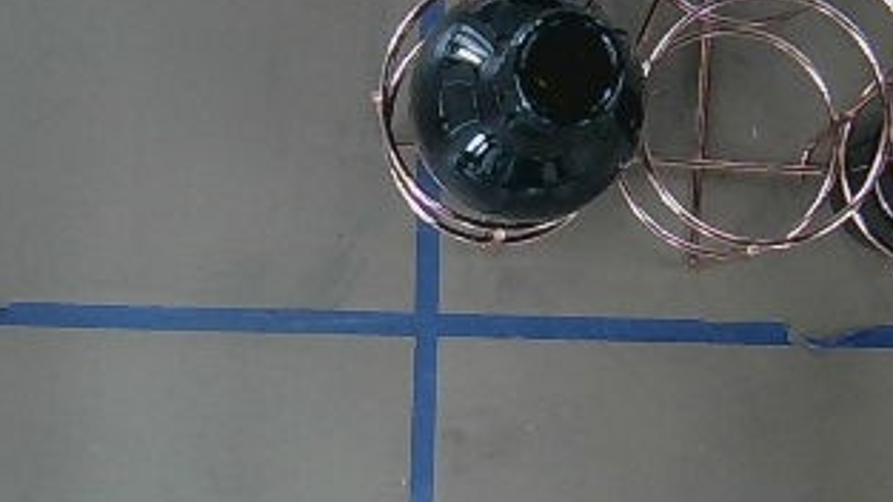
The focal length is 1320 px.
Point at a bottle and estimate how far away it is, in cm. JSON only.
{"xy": [526, 86], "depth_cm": 30.0}
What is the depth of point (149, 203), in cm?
54.7
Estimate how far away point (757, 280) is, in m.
0.56
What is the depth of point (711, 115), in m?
0.55
